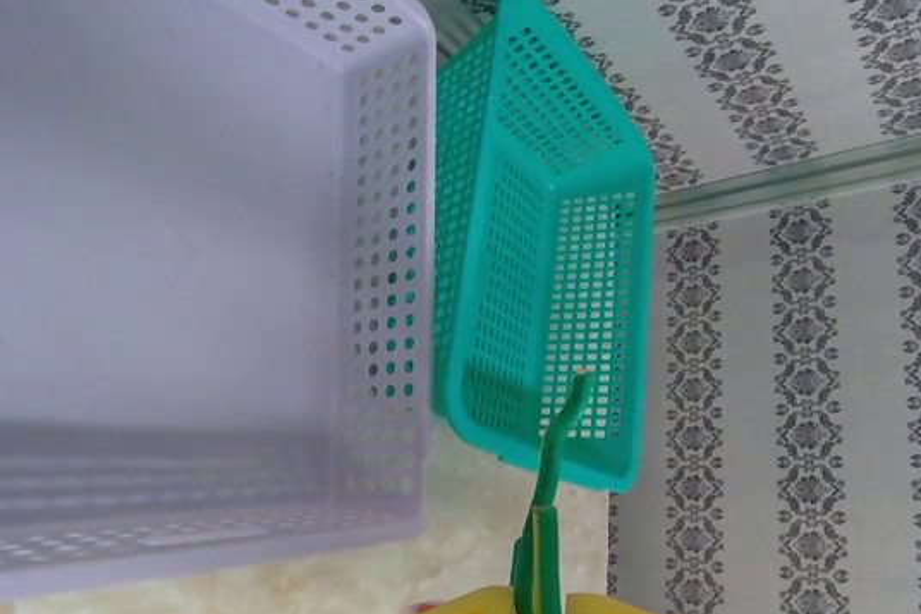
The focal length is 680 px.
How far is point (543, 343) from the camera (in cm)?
66.3
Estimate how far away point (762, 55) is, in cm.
60.6
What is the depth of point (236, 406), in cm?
39.5
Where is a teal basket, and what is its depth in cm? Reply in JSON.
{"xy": [543, 186], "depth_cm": 69.5}
